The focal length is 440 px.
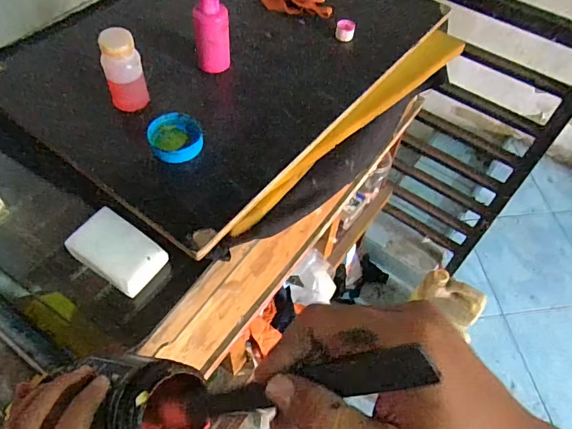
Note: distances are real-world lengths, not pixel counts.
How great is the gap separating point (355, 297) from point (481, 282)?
0.45m

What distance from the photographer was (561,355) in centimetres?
146.6

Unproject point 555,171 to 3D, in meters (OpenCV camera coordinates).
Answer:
(1.106, -0.175, 1.822)

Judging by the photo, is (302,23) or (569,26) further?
(569,26)

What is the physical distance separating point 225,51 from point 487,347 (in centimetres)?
128.0

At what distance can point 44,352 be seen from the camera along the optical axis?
406 mm

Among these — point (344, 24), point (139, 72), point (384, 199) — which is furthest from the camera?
point (384, 199)

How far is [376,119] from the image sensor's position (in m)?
0.61

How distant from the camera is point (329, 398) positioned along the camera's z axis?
0.572 ft

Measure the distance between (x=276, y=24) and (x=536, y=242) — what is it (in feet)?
4.75

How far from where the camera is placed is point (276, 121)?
0.56 metres

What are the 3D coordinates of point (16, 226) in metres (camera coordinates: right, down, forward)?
(-0.418, 0.019, 0.687)

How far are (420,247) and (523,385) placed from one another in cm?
51.6

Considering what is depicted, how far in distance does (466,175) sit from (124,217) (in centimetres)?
109.4

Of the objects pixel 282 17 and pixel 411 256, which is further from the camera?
pixel 411 256

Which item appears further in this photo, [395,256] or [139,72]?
[395,256]

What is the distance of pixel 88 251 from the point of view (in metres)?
0.46

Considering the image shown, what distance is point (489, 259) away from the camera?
1579mm

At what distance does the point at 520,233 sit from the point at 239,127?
4.874 feet

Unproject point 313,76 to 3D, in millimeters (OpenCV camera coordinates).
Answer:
(39, -196, 629)

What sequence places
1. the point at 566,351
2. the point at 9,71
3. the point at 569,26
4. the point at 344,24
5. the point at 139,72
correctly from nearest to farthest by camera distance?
the point at 139,72
the point at 9,71
the point at 344,24
the point at 569,26
the point at 566,351

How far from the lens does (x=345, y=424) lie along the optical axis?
16.9 centimetres

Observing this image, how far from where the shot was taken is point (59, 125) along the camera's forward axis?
53.1cm
